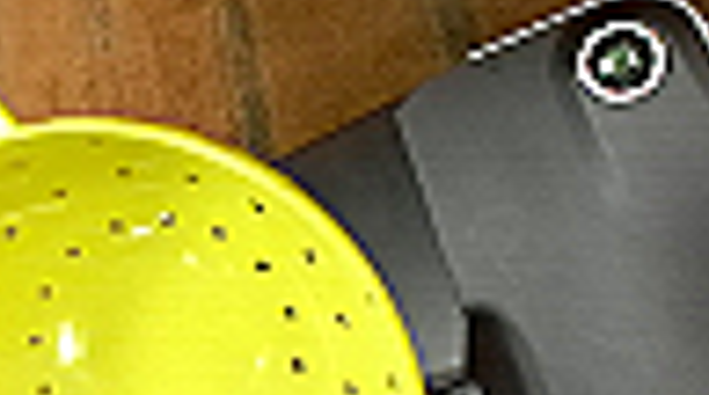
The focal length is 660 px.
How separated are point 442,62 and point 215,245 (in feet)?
2.226

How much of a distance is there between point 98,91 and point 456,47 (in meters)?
0.629

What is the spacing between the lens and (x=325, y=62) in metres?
0.879

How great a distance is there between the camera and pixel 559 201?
0.476 m

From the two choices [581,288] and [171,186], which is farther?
[581,288]

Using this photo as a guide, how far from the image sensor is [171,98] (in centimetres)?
101.0

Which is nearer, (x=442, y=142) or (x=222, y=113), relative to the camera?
(x=442, y=142)

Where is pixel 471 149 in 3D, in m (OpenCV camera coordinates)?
(0.089, -0.037, 0.511)

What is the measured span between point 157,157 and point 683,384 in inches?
15.64

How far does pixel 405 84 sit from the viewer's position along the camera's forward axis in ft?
2.720

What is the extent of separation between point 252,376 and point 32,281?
6.0 centimetres

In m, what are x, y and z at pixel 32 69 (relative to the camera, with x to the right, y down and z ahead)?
(-0.592, -0.235, 1.168)

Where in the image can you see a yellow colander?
(76,325)

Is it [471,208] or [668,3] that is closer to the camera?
[668,3]

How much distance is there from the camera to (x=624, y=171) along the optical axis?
0.455m

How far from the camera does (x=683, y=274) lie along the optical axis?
43.8 cm

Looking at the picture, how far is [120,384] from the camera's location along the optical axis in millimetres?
165

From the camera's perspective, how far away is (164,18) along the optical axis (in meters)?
1.008
